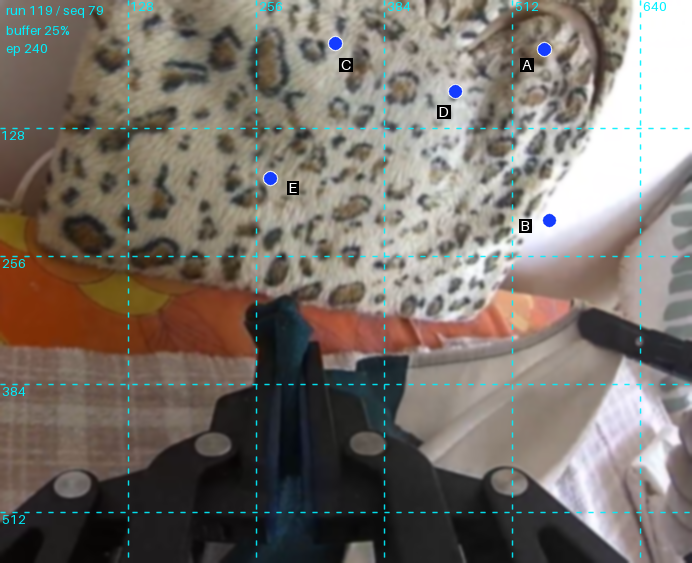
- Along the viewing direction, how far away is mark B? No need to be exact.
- 575 mm.
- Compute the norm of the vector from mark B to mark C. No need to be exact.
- 472 mm.
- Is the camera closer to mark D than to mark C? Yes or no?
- No.
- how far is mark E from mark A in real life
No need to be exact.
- 200 mm.
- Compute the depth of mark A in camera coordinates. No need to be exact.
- 250 mm.
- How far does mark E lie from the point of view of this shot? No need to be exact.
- 229 mm.
